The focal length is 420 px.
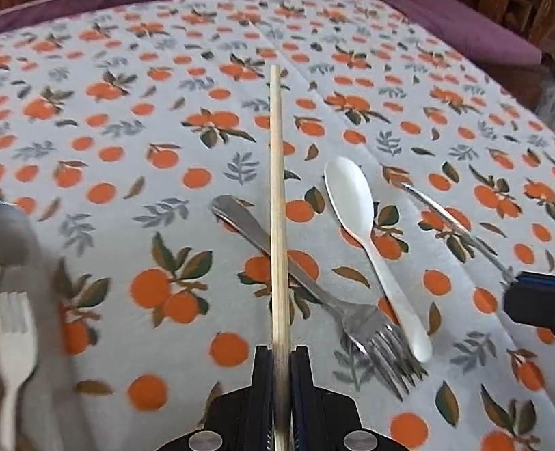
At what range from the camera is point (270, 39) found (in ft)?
1.619

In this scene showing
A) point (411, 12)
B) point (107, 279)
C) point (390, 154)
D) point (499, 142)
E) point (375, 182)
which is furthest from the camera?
point (411, 12)

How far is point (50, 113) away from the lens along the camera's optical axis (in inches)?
13.69

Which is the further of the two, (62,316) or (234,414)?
(62,316)

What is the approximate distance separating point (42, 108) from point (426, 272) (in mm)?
371

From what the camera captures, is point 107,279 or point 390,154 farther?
point 390,154

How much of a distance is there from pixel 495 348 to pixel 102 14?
0.637m

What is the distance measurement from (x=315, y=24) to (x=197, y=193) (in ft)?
1.267

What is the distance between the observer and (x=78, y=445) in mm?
169

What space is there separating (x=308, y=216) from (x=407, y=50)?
1.231 feet

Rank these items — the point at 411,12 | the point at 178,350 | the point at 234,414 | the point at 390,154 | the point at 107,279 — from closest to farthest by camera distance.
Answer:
the point at 234,414, the point at 178,350, the point at 107,279, the point at 390,154, the point at 411,12

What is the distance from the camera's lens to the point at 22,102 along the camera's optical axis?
1.181 feet

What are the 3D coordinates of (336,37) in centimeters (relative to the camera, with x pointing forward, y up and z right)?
(52.9, 25.7, 7.9)

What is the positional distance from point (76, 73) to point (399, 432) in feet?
1.467

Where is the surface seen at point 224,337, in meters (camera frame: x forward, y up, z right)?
(0.222, -0.061, -0.029)

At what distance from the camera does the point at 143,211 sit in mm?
277

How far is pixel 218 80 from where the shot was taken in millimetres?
407

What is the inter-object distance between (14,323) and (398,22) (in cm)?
67.6

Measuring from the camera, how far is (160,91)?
0.384 metres

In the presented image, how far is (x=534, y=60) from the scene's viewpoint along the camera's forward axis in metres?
0.993

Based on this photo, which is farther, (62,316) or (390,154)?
(390,154)

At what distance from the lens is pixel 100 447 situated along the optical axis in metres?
0.171

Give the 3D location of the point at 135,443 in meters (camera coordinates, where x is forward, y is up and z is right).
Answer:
(0.176, -0.104, -0.070)
